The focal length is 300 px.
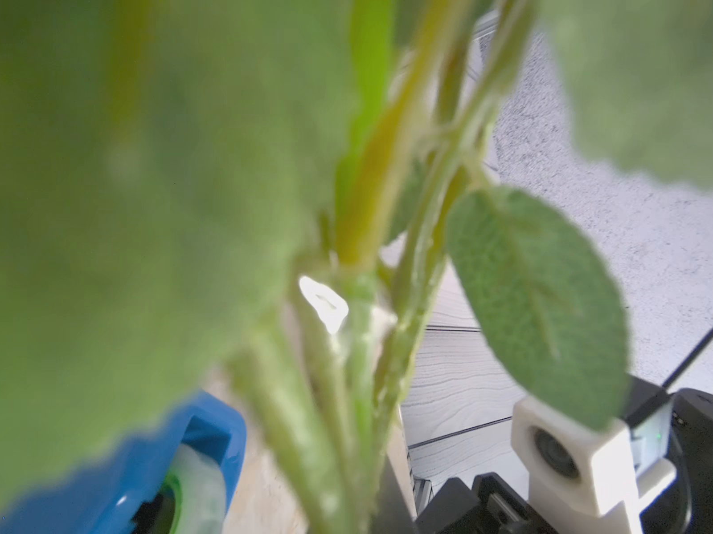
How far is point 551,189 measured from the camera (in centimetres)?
47.7

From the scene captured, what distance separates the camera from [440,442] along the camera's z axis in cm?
49.8

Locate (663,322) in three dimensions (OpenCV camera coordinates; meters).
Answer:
(0.449, 0.077, 0.451)

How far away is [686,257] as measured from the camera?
432 mm

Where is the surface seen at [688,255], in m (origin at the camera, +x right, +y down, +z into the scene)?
(0.461, -0.016, 0.431)

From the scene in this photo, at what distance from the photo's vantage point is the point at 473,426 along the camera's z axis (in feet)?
1.625

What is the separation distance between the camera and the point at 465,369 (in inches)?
19.29

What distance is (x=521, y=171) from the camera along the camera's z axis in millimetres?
489

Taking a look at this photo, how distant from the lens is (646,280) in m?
0.451

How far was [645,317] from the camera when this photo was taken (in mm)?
459

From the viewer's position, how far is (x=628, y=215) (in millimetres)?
448
